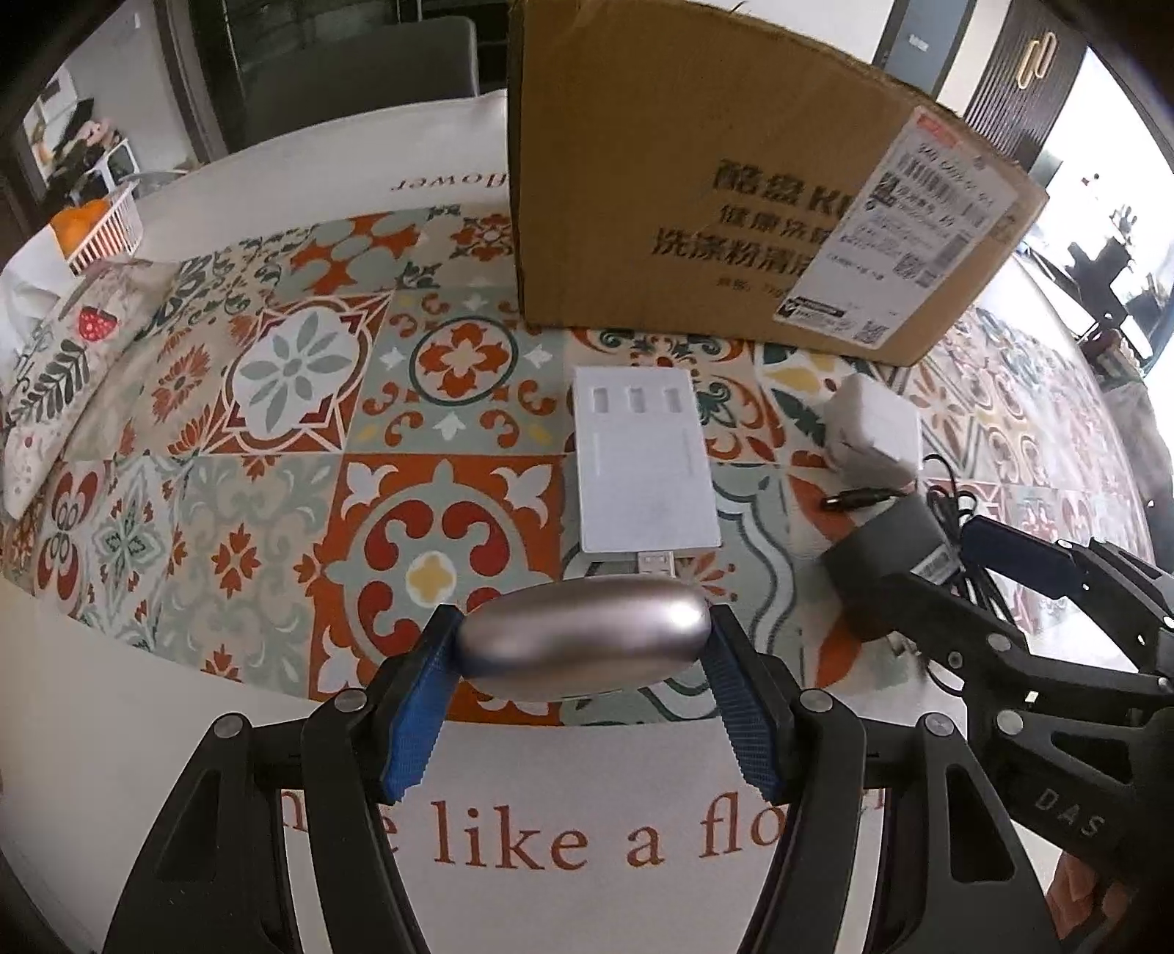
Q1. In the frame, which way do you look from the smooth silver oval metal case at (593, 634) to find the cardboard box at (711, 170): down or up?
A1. up

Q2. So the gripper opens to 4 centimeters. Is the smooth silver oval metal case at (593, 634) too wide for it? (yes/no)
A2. no

